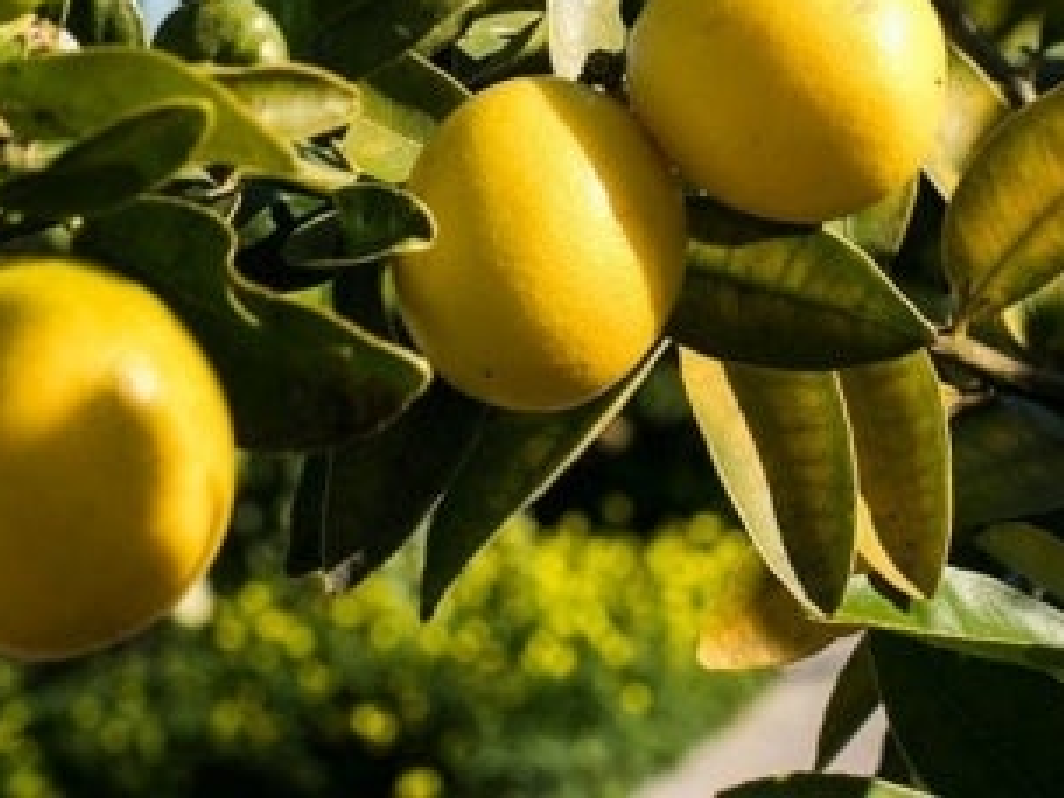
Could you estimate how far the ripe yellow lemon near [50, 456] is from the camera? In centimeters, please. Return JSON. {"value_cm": 51.5}
